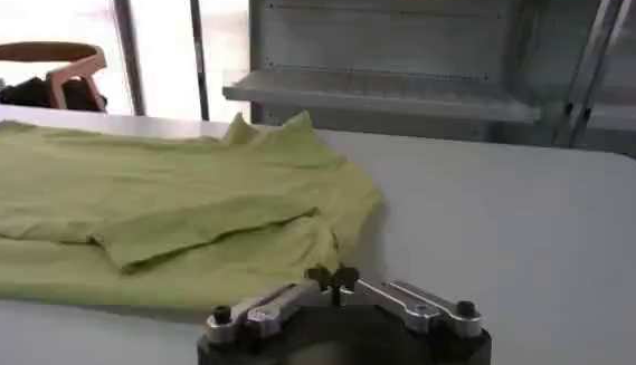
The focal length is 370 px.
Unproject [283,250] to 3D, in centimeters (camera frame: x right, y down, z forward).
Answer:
(-2.7, 5.3, 28.8)

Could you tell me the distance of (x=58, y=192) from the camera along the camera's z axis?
361mm

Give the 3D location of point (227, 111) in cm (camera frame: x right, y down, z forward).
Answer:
(-42.4, -33.4, 175.5)

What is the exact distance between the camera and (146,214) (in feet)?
1.01

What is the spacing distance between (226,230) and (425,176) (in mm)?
235

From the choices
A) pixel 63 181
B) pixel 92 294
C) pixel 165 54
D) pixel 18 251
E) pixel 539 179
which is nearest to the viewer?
pixel 92 294

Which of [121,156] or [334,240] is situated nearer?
[334,240]

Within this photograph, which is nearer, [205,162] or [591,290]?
[591,290]

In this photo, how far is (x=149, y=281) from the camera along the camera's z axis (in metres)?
0.25

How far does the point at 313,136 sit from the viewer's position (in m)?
0.51

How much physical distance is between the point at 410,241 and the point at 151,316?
0.655 feet

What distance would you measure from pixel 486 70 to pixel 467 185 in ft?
3.58

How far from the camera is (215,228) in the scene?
307mm

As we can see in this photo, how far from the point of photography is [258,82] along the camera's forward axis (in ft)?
3.90

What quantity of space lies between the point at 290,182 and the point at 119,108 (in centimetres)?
184.9

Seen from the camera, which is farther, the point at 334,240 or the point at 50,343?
the point at 334,240

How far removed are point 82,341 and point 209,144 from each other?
0.31 m

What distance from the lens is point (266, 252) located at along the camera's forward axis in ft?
0.94

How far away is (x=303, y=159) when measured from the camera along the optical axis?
0.46m

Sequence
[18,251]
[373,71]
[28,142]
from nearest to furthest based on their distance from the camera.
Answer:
[18,251]
[28,142]
[373,71]

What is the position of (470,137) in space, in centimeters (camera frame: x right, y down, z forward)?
(57.5, -16.8, 139.5)

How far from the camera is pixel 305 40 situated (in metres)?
1.38

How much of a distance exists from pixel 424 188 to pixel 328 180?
4.10 inches
